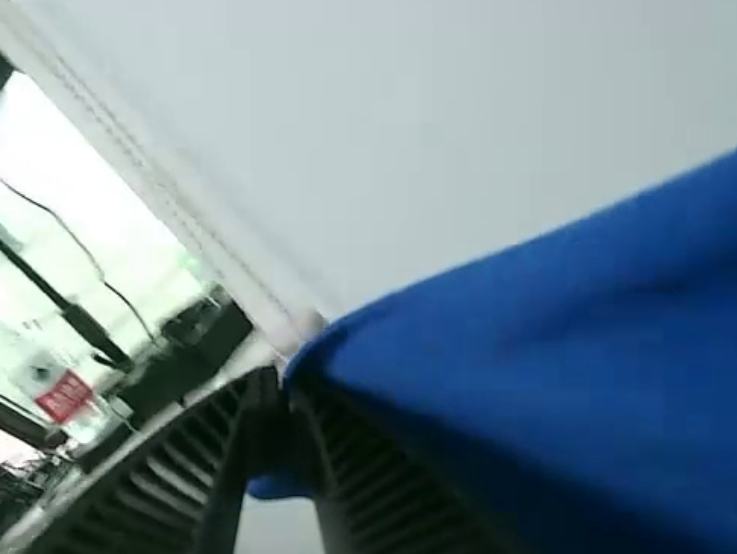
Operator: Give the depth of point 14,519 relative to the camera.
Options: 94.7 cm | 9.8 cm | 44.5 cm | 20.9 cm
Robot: 94.7 cm
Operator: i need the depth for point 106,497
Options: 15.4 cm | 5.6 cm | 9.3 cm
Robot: 9.3 cm
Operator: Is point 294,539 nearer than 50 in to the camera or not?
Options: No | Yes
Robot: Yes
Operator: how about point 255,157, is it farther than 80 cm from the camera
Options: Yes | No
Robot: No
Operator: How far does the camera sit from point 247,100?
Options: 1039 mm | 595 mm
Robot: 595 mm
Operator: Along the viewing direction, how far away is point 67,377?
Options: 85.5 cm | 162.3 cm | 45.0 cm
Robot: 85.5 cm
